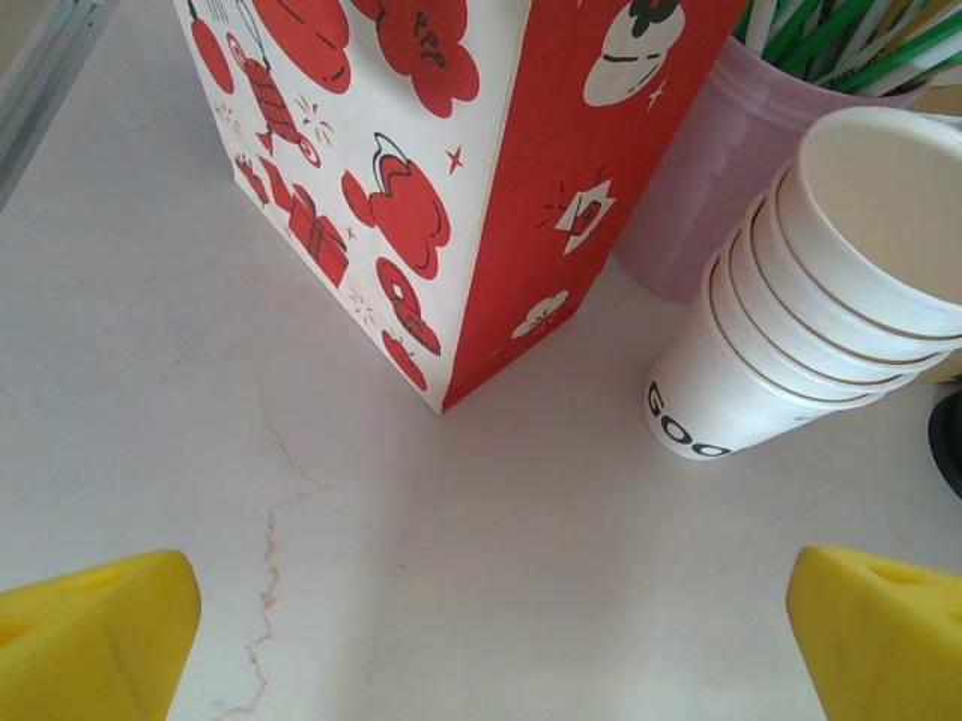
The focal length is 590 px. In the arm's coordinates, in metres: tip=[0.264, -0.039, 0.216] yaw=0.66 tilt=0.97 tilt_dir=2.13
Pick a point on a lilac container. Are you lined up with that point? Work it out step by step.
Lilac container: at (746, 123)
Spot straight below the gripper: (427, 651)
Offset right in the image ≈ 0.128 m
Offset up in the image ≈ 0.209 m
Image right, in the arm's axes = (cos(yaw), sin(yaw)) = (cos(0.66), sin(0.66)) = (0.790, 0.613)
Image up, in the arm's axes = (-sin(yaw), cos(yaw)) = (-0.613, 0.790)
Move = offset right × image right + offset up × image up = 0.128 × (0.790, 0.613) + 0.209 × (-0.613, 0.790) = (-0.027, 0.244) m
Goal = tip + move = (0.264, -0.039) + (-0.027, 0.244) = (0.237, 0.205) m
Distance to move = √((-0.027)² + 0.244²) = 0.245 m
Lined up (within 0.02 m)? 0.245 ≥ 0.02, so no
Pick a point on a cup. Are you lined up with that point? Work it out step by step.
Cup: at (869, 202)
Spot straight below the gripper: (427, 651)
Offset right in the image ≈ 0.137 m
Offset up in the image ≈ 0.131 m
Image right, in the arm's axes = (cos(yaw), sin(yaw)) = (cos(0.66), sin(0.66)) = (0.790, 0.613)
Image up, in the arm's axes = (-sin(yaw), cos(yaw)) = (-0.613, 0.790)
Move = offset right × image right + offset up × image up = 0.137 × (0.790, 0.613) + 0.131 × (-0.613, 0.790) = (0.028, 0.187) m
Goal = tip + move = (0.264, -0.039) + (0.028, 0.187) = (0.292, 0.148) m
Distance to move = √(0.028² + 0.187²) = 0.189 m
Lined up (within 0.02 m)? 0.189 ≥ 0.02, so no
